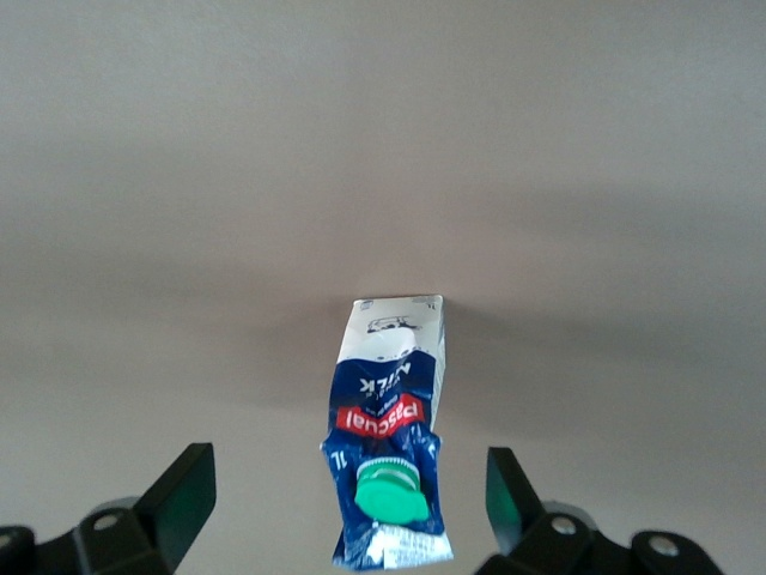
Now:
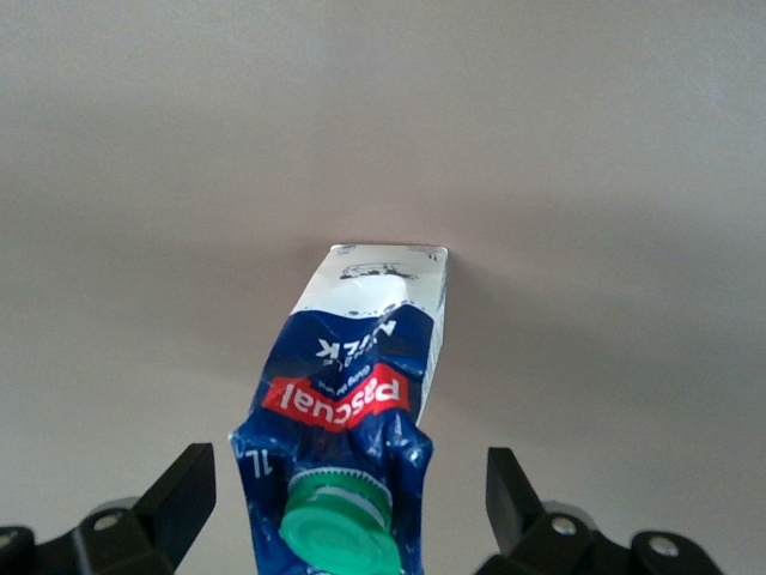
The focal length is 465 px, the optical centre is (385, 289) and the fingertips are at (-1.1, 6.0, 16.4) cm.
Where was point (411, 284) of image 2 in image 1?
[417, 333]
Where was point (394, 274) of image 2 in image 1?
[405, 327]
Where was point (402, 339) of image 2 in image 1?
[416, 375]
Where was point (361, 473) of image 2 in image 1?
[400, 460]
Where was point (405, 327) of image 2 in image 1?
[417, 367]
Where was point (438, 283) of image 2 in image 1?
[437, 327]
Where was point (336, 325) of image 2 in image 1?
[370, 367]
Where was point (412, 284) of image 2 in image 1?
[418, 333]
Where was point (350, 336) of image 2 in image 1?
[380, 374]
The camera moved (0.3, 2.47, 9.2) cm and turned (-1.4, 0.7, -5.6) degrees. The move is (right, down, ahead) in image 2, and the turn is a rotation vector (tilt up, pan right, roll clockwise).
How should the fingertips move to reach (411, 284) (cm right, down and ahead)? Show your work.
Match in image 1: (417, 333)
Lens distortion: small
With the camera's turn undone = (417, 333) rotated by (1.4, -0.7, 5.6) degrees = (407, 324)
Shift in y = 324 − 284 = 40 px
Pixels from centre = 324 − 289 = 35 px
Depth = (focal length × move down − pixels from centre × move ahead) / shift = (465 × 2.47 − 35 × 9.2) / 40 = (1148.55 − 322) / 40 = 826.55 / 40 = 20.7 cm
Right of the camera = (x − centre x) × depth / focal length = (411 − 385) × 20.7 / 465 = 1.2 cm
Down from the camera = (y − centre y) × depth / focal length = (284 − 289) × 20.7 / 465 = -0.2 cm
Offset = (right, down, depth) − fingertips = (1.2, -0.2, 20.7) − (-1.1, 6.0, 16.4) = (2.3, -6.2, 4.3) cm
Is that point where the fingertips would close? no
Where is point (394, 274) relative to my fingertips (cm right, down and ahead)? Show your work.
Match in image 1: (405, 327)
Lens distortion: small
With the camera's turn undone = (405, 327) rotated by (1.4, -0.7, 5.6) degrees = (396, 317)
Shift in y = 317 − 274 = 43 px
Pixels from centre = 317 − 289 = 28 px
Depth = (focal length × move down − pixels from centre × move ahead) / shift = (465 × 2.47 − 28 × 9.2) / 43 = (1148.55 − 257.6) / 43 = 890.95 / 43 = 20.7 cm
Right of the camera = (x − centre x) × depth / focal length = (394 − 385) × 20.7 / 465 = 0.4 cm
Down from the camera = (y − centre y) × depth / focal length = (274 − 289) × 20.7 / 465 = -0.7 cm
Offset = (right, down, depth) − fingertips = (0.4, -0.7, 20.7) − (-1.1, 6.0, 16.4) = (1.5, -6.7, 4.3) cm
Is that point where the fingertips would close? no
